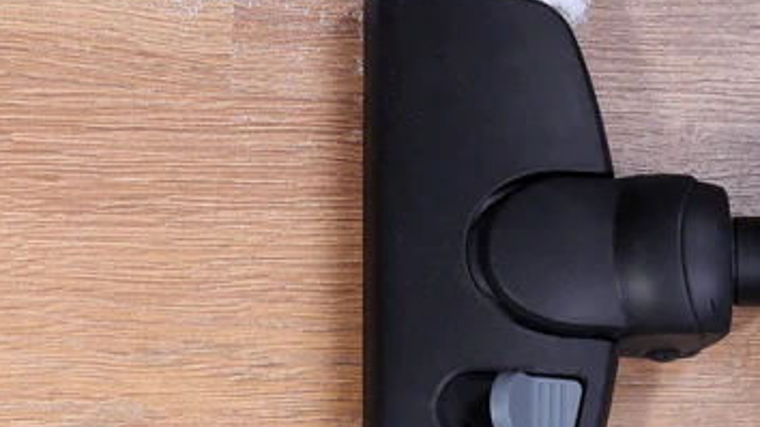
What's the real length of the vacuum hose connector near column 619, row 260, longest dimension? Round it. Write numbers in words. Thirteen centimetres.
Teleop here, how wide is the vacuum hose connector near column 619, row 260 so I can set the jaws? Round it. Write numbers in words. Eight centimetres.
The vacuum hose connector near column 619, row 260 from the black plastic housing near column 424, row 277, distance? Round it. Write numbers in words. Nine centimetres.
